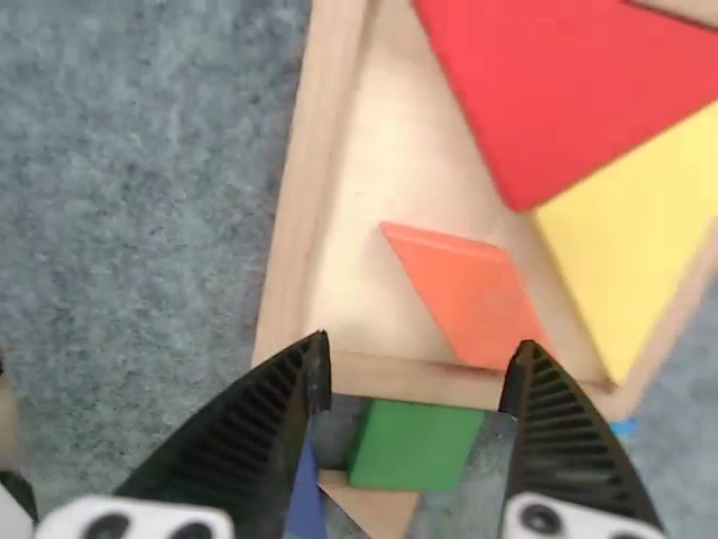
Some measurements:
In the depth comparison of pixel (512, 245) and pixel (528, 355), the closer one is pixel (528, 355).
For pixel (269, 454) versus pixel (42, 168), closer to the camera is pixel (269, 454).
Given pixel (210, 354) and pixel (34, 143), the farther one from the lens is pixel (210, 354).
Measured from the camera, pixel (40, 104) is 0.116 m away.
